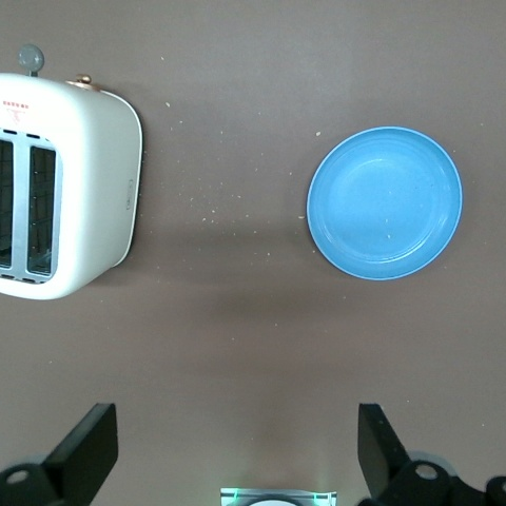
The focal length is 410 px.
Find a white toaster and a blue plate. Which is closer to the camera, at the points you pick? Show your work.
White toaster: at (49, 150), depth: about 39.1 cm
Blue plate: at (384, 194), depth: about 53.9 cm
Compare the depths: 39.1 < 53.9
Closer: white toaster
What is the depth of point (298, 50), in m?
0.501
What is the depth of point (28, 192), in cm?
39.9
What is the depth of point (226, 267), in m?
0.580
